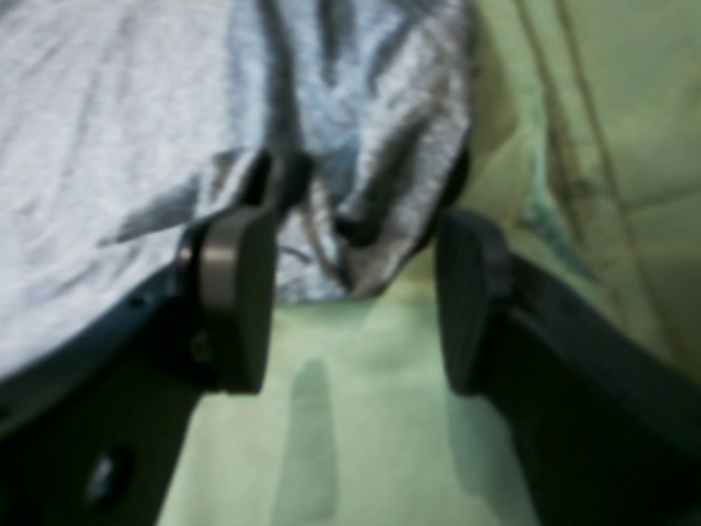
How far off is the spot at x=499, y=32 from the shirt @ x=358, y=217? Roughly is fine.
approx 9cm
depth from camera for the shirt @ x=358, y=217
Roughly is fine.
The camera is 15cm from the shirt @ x=358, y=217.
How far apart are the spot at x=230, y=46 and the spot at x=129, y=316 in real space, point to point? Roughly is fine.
Just about 19cm.
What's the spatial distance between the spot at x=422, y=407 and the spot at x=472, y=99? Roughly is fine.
Around 11cm.
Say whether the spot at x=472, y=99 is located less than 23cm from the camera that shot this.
Yes.
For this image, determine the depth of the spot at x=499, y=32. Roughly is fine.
17cm.
